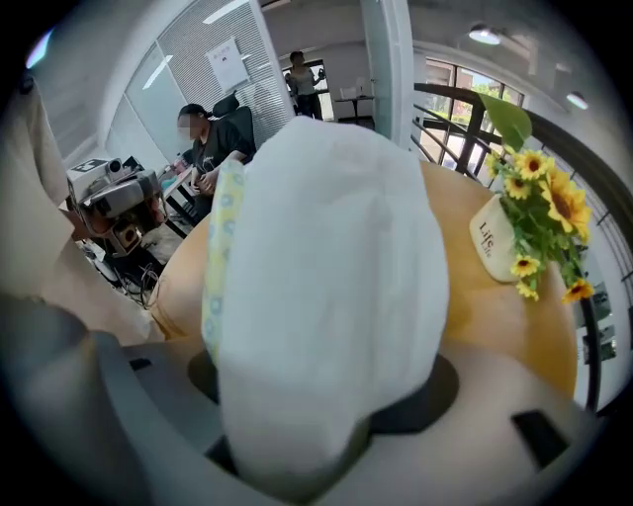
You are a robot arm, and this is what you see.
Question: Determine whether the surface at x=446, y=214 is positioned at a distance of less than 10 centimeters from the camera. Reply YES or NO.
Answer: NO

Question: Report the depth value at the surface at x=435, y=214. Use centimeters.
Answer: 21.0 centimeters

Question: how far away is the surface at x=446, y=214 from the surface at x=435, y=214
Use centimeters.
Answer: 2.2 centimeters

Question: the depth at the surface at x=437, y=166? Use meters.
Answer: 0.292 meters

